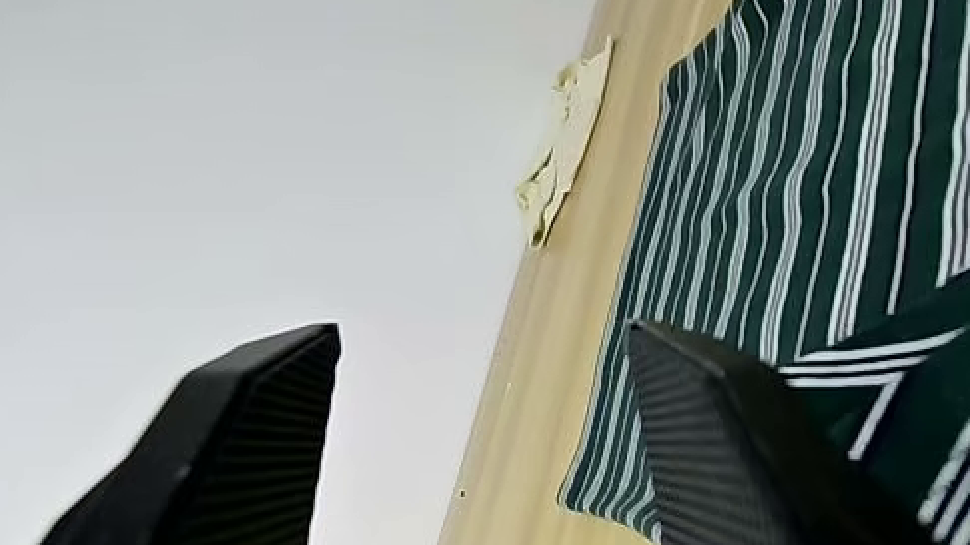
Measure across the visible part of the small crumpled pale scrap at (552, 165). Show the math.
Actual span ≈ 21.7 cm
Edges: (527, 234), (594, 54)
Apparent span = √((594 − 527)² + (234 − 54)²) = 192 px
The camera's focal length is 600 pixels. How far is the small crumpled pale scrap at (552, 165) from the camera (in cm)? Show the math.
Depth = focal length × actual span / apparent span = 600 × 21.7 / 192 = 67.8 cm
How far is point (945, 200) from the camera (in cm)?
16.2
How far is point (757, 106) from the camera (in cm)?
28.8
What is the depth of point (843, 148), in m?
0.209
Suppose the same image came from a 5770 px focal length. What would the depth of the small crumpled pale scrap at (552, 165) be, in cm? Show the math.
Depth = focal length × actual span / apparent span = 5770 × 21.7 / 192 = 652.1 cm
